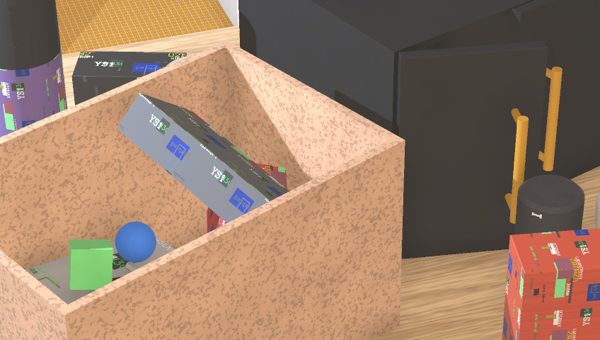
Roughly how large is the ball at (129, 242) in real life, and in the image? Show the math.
Actual span ≈ 3.9 cm
Endpoints: (115, 242), (156, 242)
Apparent span = 156 - 115 = 41 px
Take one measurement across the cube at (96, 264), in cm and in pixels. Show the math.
Actual span ≈ 4.0 cm
Endpoints: (68, 264), (112, 264)
Apparent span = 112 - 68 = 44 px
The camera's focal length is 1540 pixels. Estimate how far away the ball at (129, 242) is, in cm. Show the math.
Distance = focal length * actual span / apparent span = 1540 * 3.9 / 41 = 146.5 cm
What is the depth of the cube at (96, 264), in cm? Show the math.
Distance = focal length * actual span / apparent span = 1540 * 4.0 / 44 = 140.0 cm
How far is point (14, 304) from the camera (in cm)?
129.4
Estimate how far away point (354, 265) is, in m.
1.459
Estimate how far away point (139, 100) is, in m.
1.472
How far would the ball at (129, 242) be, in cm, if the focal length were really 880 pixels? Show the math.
Distance = focal length * actual span / apparent span = 880 * 3.9 / 41 = 83.7 cm
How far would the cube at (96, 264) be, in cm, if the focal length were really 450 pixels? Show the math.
Distance = focal length * actual span / apparent span = 450 * 4.0 / 44 = 40.9 cm
